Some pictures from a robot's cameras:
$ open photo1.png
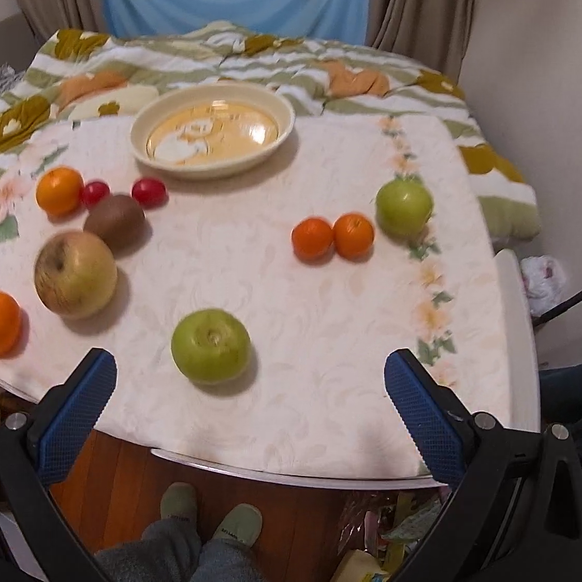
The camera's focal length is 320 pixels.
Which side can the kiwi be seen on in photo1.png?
Left
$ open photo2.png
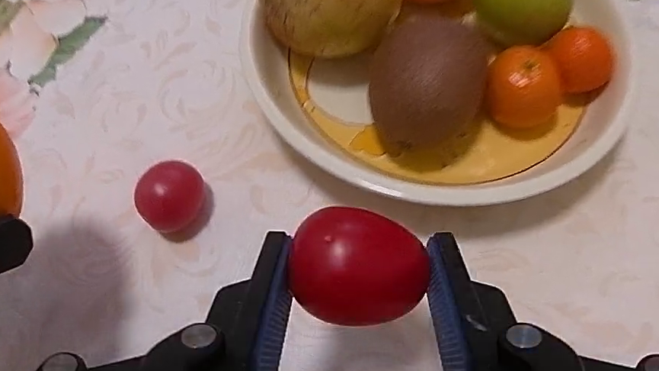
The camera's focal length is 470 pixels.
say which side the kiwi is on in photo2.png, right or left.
Right
